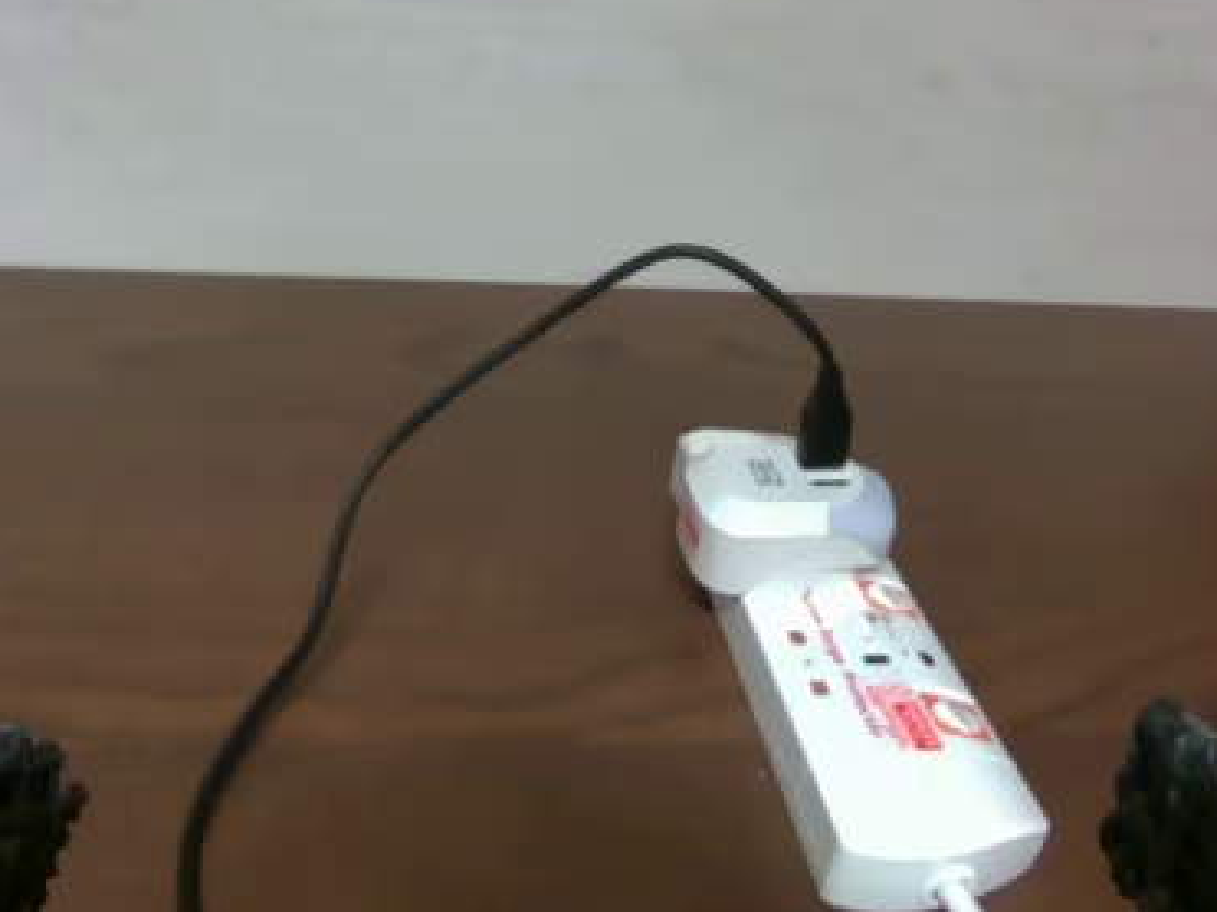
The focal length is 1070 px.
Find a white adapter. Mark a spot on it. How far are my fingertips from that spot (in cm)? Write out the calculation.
Where the fingertips would meet: at (558, 823), depth ≈ 9.5 cm
White adapter: at (916, 815), depth ≈ 27.6 cm
Forward = object depth − fingertip depth = 27.6 − 9.5 = 18.1 cm
Right of the fingertips ≈ 9.3 cm
Down from the fingertips ≈ 6.5 cm
Total distance = √(forward² + right² + down²) = √(18.1² + 9.3² + 6.5²) = 21.4 cm
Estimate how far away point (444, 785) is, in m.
0.31
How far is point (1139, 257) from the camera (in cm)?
66.6
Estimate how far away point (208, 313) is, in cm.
56.7
